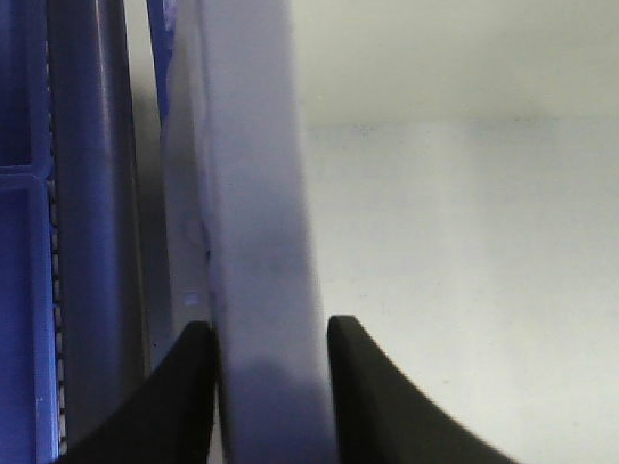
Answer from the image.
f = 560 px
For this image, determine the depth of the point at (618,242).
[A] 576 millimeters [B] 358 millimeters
[B] 358 millimeters
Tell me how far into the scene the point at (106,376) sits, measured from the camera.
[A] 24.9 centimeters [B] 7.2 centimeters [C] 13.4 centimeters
[A] 24.9 centimeters
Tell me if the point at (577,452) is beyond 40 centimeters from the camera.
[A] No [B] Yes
[A] No
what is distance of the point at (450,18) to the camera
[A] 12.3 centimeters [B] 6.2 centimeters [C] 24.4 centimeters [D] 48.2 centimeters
[C] 24.4 centimeters
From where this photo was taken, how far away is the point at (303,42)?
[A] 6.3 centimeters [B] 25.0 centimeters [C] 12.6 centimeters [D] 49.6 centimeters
[B] 25.0 centimeters
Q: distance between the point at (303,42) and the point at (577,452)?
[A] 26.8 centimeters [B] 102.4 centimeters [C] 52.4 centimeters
[A] 26.8 centimeters
